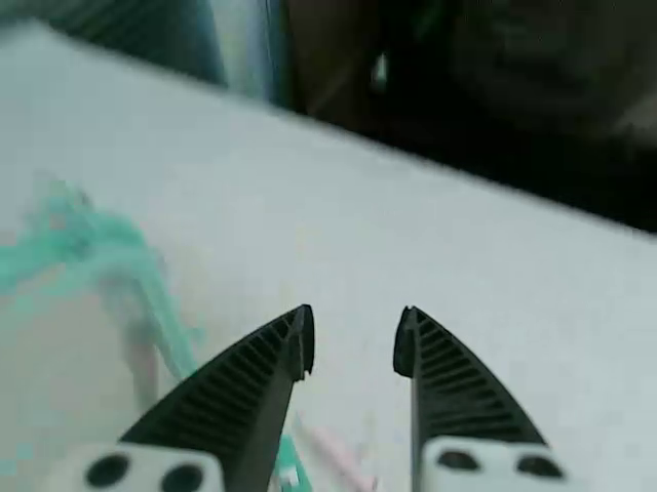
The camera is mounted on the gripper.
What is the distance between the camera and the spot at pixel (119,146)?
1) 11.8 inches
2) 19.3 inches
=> 2
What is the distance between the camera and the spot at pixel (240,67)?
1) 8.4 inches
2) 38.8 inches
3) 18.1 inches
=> 2
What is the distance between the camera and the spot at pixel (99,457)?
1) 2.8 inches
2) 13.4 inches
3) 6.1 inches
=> 1
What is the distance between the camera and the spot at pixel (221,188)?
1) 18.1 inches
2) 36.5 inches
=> 1
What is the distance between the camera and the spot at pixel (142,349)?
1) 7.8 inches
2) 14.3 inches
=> 2
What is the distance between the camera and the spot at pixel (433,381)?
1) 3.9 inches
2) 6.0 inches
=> 1
